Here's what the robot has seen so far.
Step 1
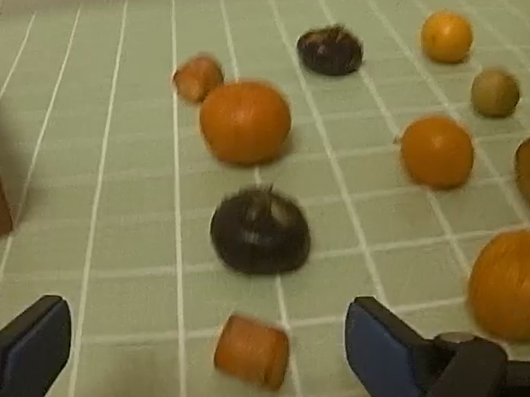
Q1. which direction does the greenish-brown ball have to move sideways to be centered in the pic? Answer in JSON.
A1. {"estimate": "left"}

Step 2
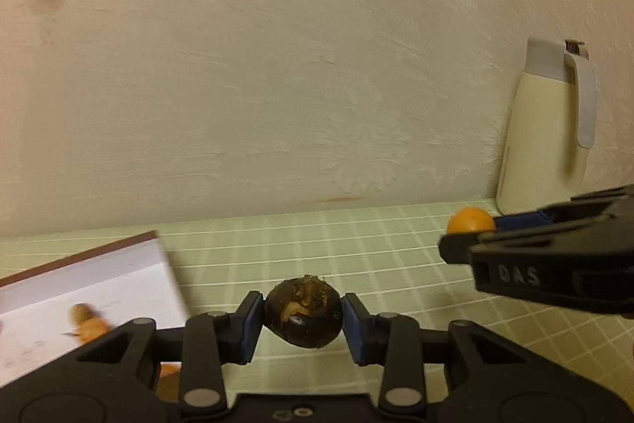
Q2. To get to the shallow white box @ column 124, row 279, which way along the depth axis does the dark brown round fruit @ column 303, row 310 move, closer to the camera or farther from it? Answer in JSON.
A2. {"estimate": "farther"}

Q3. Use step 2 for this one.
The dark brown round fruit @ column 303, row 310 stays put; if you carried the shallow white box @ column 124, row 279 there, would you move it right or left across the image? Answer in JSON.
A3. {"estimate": "right"}

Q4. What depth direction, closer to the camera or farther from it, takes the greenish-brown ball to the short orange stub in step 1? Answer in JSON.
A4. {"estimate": "closer"}

